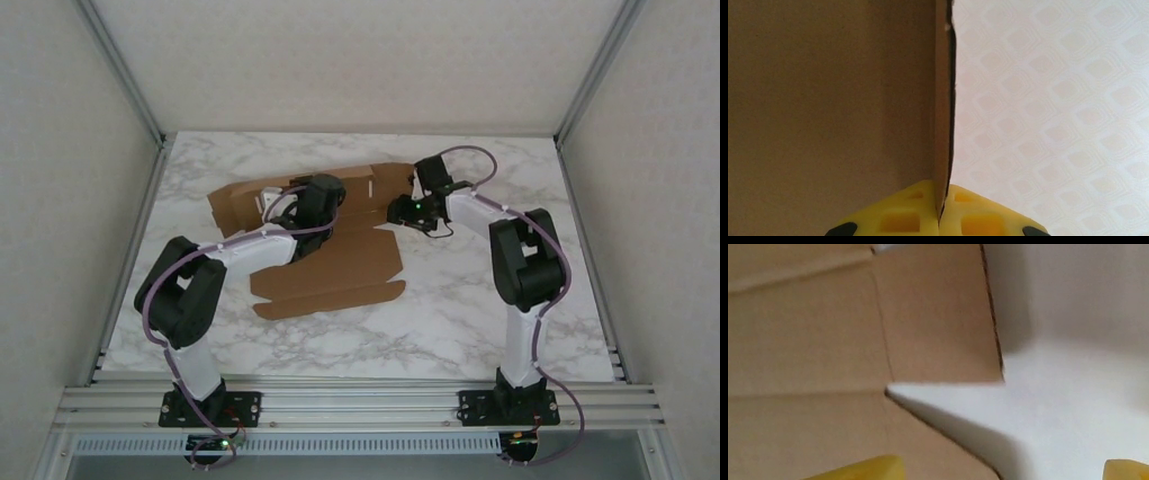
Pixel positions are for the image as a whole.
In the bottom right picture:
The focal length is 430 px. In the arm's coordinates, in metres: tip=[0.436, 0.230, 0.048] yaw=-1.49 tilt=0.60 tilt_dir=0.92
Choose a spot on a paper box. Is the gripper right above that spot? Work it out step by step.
Paper box: pixel (796, 322)
Where the gripper would land: (1057, 434)
Offset right in the image ≈ -0.109 m
Offset up in the image ≈ 0.029 m
Image right, in the arm's axes = (cos(yaw), sin(yaw)) = (cos(-1.49), sin(-1.49)) = (0.081, -0.997)
Image up, in the arm's axes = (-sin(yaw), cos(yaw)) = (0.997, 0.081)
Move = offset right × image right + offset up × image up = -0.109 × (0.081, -0.997) + 0.029 × (0.997, 0.081) = (0.020, 0.111) m
New position = tip + move = (0.436, 0.230) + (0.020, 0.111) = (0.456, 0.341) m
Distance to move = √(0.020² + 0.111²) = 0.113 m
Lined up (within 0.02 m)? 0.113 ≥ 0.02, so no
